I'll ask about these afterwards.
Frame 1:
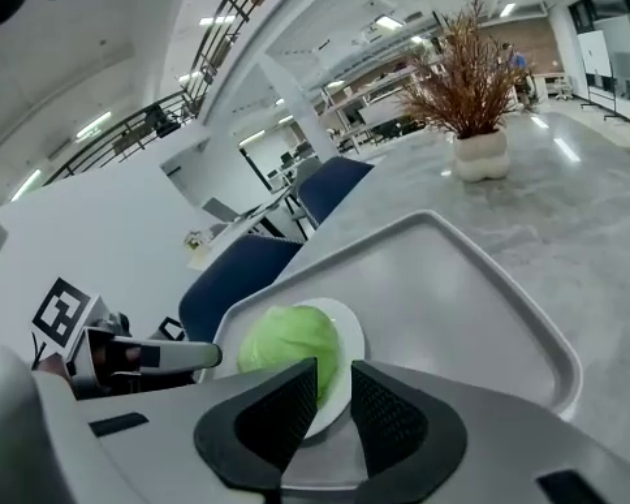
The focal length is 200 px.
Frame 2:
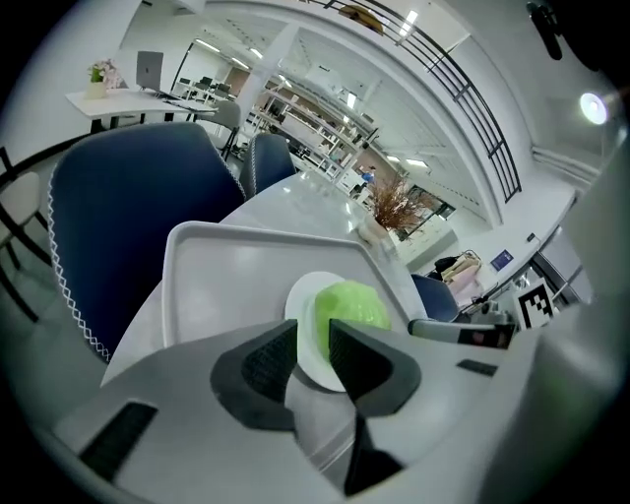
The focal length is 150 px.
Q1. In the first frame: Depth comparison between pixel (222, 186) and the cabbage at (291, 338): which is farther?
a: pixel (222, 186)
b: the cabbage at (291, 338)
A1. a

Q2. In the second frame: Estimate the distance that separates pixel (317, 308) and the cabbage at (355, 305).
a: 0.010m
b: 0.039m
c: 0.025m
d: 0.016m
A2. b

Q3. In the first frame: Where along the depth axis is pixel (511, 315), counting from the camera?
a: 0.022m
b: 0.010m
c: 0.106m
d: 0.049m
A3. c

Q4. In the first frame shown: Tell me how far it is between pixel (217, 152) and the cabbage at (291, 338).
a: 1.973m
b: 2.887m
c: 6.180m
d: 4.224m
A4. c

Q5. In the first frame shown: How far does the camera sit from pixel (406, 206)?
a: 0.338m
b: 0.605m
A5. a

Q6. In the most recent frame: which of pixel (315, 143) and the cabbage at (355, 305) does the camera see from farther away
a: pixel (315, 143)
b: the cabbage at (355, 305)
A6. a

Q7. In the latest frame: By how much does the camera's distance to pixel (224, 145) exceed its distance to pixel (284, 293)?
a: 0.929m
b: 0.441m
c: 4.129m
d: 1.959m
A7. a

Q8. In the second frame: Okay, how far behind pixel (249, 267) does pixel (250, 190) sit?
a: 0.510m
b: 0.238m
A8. b

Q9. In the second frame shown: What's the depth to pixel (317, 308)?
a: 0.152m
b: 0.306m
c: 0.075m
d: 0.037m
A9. a

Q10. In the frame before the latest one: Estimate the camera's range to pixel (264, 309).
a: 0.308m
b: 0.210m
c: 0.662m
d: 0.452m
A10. a

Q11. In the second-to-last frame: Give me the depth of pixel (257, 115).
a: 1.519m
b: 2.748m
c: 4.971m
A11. c

